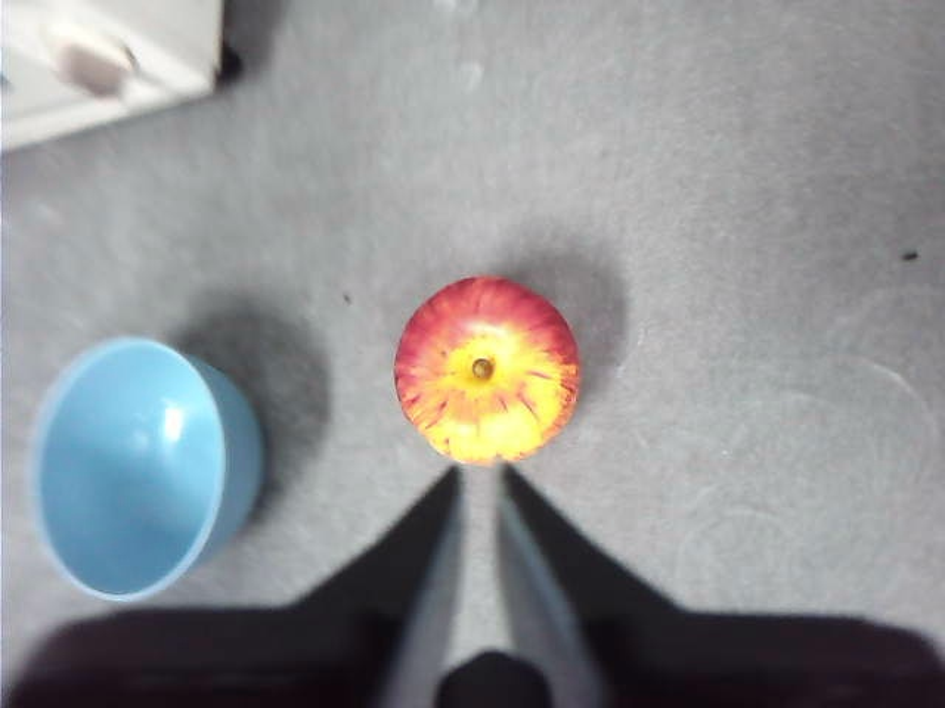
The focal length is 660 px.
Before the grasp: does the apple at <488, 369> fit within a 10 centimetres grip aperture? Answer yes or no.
yes
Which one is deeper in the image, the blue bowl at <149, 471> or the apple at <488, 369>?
the blue bowl
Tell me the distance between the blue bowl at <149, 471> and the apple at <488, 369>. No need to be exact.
9 inches
